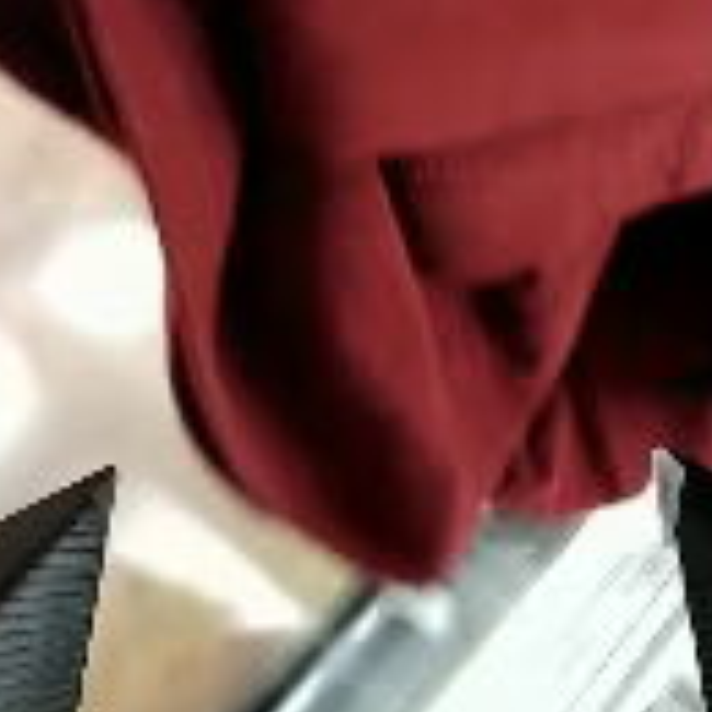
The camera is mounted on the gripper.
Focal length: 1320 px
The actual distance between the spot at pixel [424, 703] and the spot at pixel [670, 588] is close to 0.14 metres.
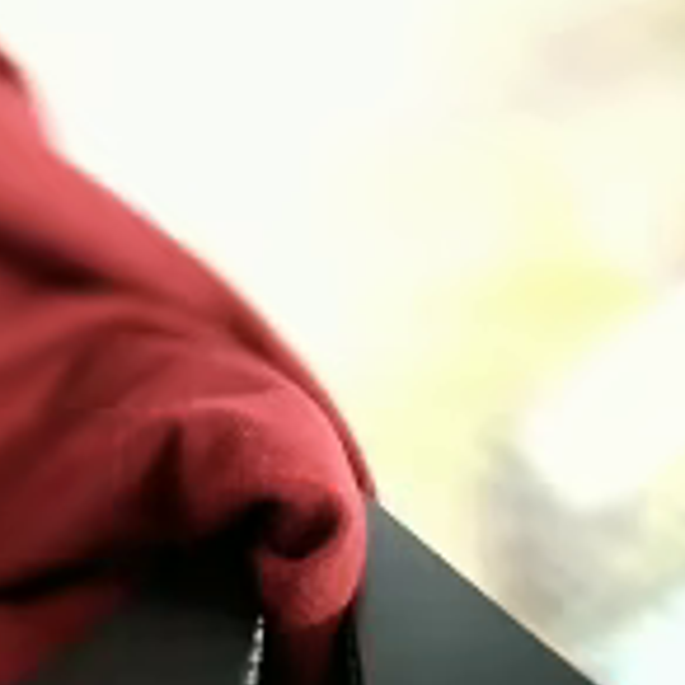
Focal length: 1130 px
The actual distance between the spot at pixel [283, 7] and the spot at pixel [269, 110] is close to 0.03 metres.
